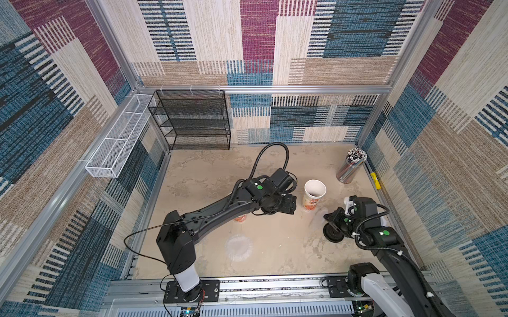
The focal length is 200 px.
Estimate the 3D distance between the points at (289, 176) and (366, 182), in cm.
67.1
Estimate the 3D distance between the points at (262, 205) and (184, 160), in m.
0.757
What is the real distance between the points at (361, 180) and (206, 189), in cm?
81.9
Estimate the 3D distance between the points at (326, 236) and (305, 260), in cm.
14.1
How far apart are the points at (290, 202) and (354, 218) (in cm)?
22.2
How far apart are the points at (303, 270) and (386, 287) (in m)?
0.293
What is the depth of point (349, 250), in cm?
84.8
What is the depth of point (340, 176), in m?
1.050
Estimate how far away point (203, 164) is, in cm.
114.8
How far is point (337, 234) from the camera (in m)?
0.871
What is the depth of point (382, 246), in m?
0.530
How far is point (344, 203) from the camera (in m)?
0.772
